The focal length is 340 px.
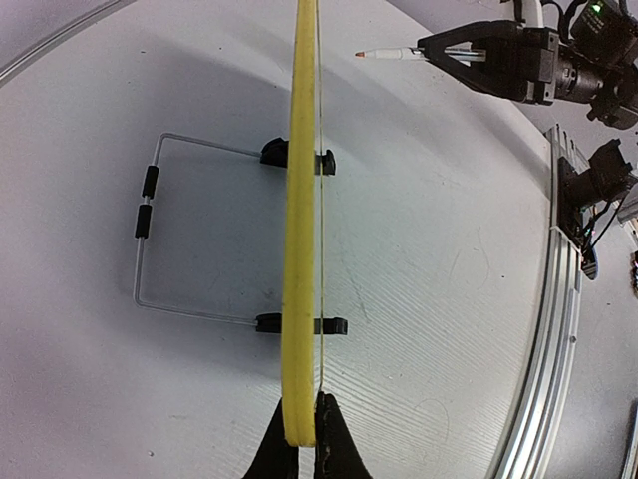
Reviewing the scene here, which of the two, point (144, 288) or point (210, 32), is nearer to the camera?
point (144, 288)

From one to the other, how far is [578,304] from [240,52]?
603 millimetres

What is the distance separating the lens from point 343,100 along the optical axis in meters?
0.39

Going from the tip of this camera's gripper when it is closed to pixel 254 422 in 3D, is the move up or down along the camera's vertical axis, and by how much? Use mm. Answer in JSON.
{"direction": "down", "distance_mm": 95}

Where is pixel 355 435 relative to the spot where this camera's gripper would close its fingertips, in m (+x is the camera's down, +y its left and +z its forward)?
(0.121, -0.038, 0.160)

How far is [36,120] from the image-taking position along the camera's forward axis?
0.823 ft

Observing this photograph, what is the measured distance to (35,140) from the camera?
245mm

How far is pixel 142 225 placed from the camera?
0.25 meters

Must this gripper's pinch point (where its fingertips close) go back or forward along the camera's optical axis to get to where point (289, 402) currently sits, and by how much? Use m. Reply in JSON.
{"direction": "back", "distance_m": 0.037}

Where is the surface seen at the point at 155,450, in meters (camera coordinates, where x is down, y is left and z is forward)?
(0.161, 0.116, 0.199)

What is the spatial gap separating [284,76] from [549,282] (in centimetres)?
45.9

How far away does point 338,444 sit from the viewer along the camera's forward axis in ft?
0.22

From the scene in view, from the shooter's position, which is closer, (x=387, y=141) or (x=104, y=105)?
(x=104, y=105)

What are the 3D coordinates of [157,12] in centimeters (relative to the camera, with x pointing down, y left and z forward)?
(-29.2, 20.3, 35.2)

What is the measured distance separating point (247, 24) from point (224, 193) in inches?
10.34

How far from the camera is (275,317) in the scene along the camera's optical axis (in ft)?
0.84

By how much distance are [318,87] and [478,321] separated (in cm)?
33.1

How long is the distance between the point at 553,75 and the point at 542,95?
0.02m

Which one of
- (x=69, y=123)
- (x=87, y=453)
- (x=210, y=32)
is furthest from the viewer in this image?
(x=210, y=32)

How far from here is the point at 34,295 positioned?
8.08 inches

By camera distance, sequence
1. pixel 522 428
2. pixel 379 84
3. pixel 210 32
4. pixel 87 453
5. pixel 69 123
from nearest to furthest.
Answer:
pixel 87 453 → pixel 69 123 → pixel 522 428 → pixel 210 32 → pixel 379 84

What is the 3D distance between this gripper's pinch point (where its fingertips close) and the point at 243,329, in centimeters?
17.4

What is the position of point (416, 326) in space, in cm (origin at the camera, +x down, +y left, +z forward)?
(9.1, -10.3, 31.2)

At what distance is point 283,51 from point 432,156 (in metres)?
0.23

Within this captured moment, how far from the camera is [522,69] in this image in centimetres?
21.4

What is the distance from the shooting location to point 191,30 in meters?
0.36

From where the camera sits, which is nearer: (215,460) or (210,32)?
(215,460)
